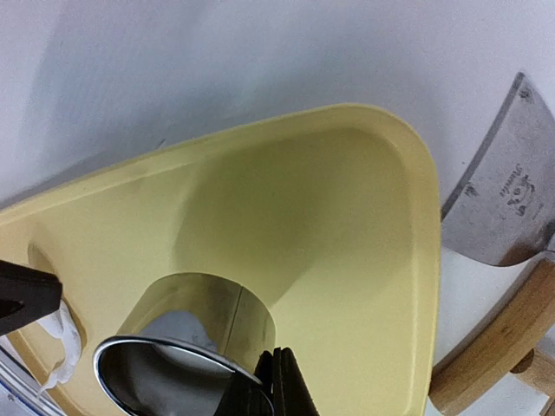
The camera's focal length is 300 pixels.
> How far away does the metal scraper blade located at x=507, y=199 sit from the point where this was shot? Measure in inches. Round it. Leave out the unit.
4
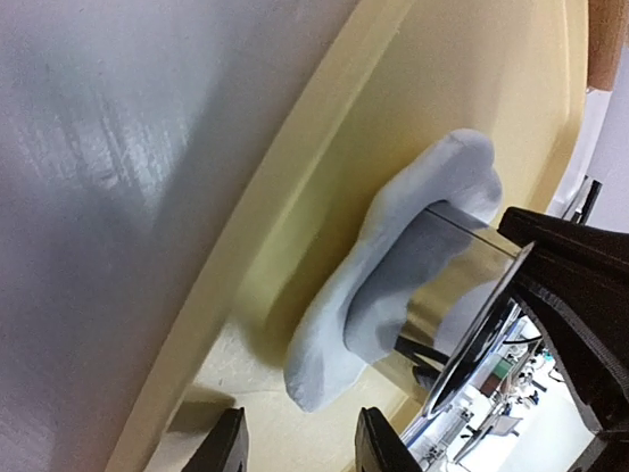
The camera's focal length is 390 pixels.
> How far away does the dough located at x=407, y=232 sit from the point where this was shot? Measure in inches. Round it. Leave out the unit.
4
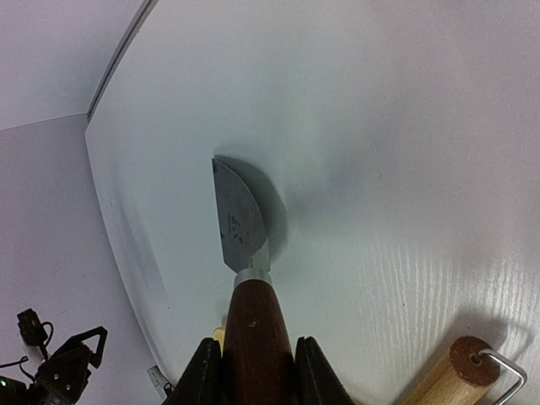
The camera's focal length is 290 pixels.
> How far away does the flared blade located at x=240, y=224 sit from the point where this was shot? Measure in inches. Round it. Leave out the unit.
8
